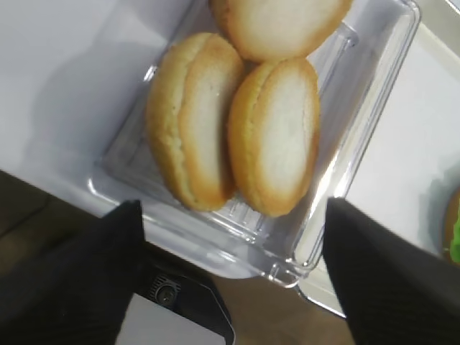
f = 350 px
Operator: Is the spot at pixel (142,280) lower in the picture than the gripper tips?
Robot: yes
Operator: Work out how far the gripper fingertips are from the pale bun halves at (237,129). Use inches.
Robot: 2.8 inches
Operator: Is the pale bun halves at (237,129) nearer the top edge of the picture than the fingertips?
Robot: yes
